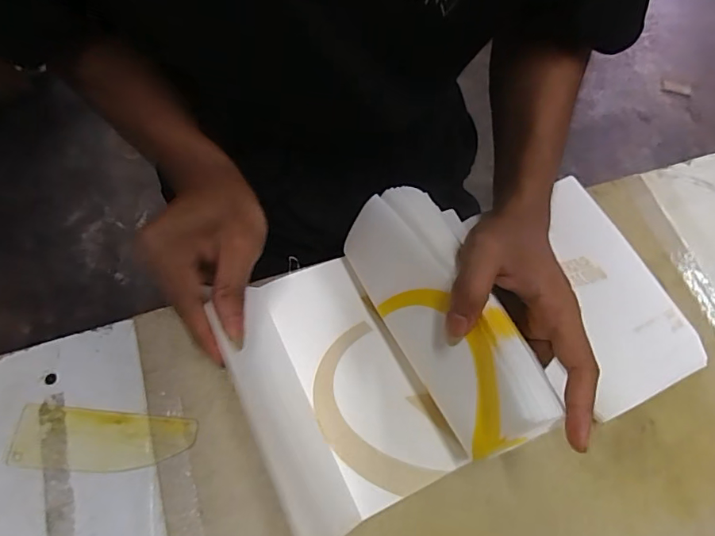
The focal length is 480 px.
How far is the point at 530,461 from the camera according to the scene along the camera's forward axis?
32.9cm

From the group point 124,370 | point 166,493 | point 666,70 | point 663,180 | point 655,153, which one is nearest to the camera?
point 166,493

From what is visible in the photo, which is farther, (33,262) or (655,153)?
(655,153)

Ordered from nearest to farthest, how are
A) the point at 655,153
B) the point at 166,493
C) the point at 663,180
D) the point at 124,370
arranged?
the point at 166,493 < the point at 124,370 < the point at 663,180 < the point at 655,153

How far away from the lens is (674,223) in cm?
41.6

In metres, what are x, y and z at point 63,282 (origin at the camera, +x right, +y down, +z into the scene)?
(-0.708, 0.037, 1.149)

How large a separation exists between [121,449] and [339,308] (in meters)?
0.18

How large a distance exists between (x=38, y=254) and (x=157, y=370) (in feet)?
3.48

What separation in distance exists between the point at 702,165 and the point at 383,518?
0.42 metres

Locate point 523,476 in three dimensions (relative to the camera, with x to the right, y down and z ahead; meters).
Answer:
(0.113, 0.143, 0.324)

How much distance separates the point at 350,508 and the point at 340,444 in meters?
0.04

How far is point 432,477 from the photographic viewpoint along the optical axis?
31.1cm

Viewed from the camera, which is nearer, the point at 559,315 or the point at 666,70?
the point at 559,315

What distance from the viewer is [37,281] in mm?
1157

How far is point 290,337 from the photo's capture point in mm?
339

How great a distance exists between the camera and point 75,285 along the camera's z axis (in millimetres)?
1134

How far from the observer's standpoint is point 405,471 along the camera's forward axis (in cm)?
30.9

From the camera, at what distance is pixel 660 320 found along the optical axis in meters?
0.36

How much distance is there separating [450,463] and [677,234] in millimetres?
283

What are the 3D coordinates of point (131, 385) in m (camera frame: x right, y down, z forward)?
(-0.163, 0.085, 0.342)

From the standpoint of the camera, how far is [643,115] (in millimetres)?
1432

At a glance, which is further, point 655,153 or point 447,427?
point 655,153

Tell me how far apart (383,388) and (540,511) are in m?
0.13
